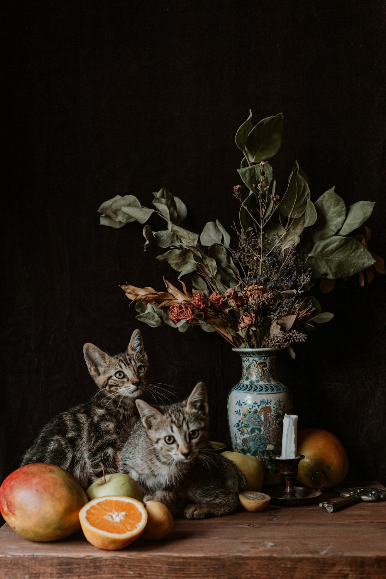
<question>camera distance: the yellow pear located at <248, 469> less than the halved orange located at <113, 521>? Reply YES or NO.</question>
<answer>NO</answer>
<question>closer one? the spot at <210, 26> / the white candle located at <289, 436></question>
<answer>The white candle located at <289, 436></answer>
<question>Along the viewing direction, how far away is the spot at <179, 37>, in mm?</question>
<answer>1101 mm</answer>
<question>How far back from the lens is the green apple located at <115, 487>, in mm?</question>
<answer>831 mm</answer>
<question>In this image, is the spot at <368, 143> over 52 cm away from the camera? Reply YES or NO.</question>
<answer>YES</answer>
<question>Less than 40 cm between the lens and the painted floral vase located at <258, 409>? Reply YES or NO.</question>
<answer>NO</answer>
